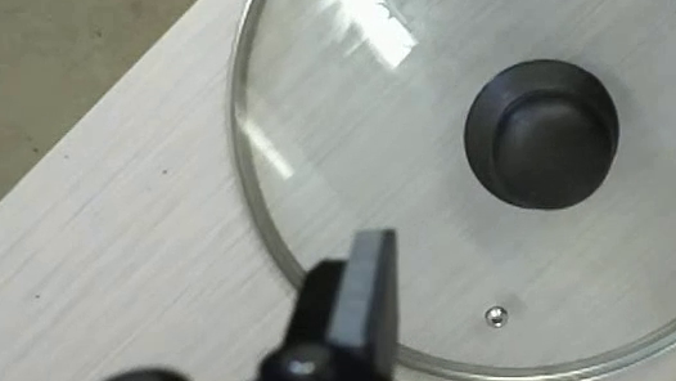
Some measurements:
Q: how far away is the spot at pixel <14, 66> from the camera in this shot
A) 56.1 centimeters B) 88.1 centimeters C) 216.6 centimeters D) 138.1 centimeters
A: D)
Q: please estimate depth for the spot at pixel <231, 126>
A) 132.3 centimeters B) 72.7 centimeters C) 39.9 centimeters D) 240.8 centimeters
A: C)
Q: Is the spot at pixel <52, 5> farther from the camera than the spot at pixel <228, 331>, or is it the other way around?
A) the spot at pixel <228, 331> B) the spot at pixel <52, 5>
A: B)
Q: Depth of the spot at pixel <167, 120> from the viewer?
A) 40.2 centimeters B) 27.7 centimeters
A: A)
